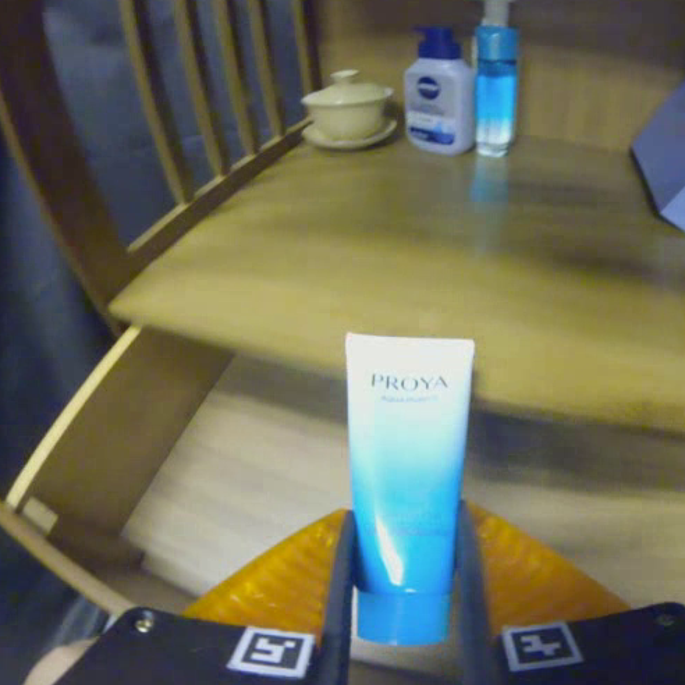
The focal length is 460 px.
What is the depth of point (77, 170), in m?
0.193
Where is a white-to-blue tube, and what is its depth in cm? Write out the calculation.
Pixel: (405, 371)
Edge pixels: (351, 487), (459, 494)
Span in the image = √((459 - 351)² + (494 - 487)²) = 108 px
Actual span ≈ 3.3 cm
Depth = focal length · actual span / span in the image = 460 · 3.3 / 108 = 14.1 cm
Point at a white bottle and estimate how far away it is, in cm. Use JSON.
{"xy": [436, 78], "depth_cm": 31.6}
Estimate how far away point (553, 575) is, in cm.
9.2
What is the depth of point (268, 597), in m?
0.084
